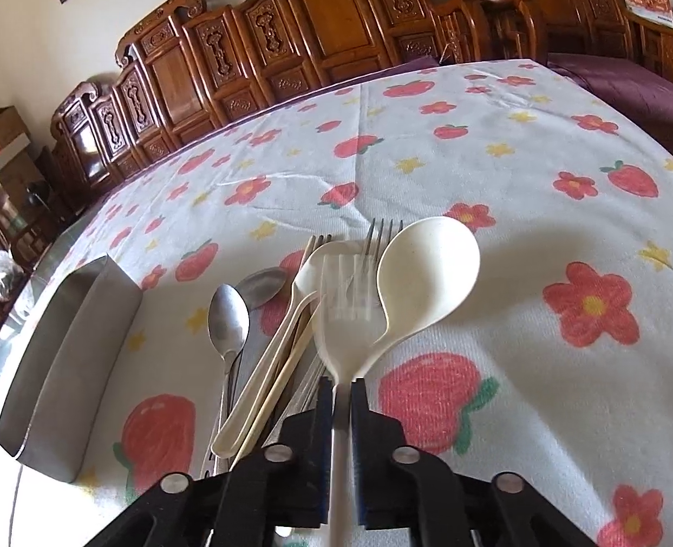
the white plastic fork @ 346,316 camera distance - 16cm.
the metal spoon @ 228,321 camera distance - 19cm.
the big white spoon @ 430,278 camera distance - 16cm.
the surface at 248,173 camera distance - 39cm.
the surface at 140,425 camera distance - 18cm.
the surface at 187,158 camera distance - 59cm.
